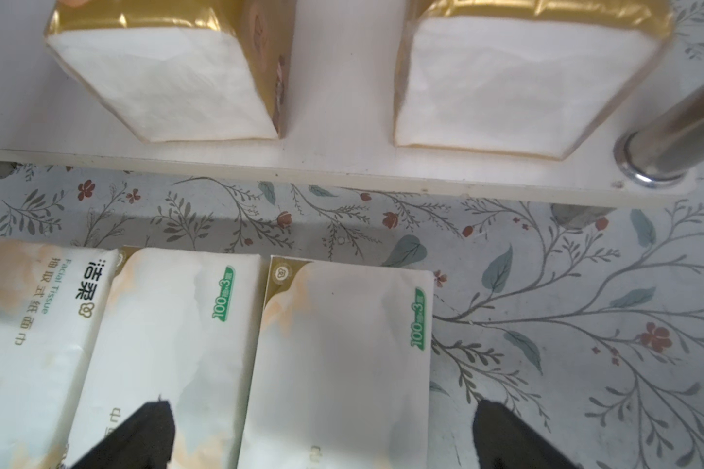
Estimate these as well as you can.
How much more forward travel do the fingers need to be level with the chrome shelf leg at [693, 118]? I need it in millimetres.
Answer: The chrome shelf leg at [693, 118]: 74 mm.
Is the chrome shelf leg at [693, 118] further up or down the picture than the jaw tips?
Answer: The chrome shelf leg at [693, 118] is further up in the picture.
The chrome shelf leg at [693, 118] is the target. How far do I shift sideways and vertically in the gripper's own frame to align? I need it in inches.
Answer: It's 5.8 in to the right and 2.7 in up in the gripper's frame.
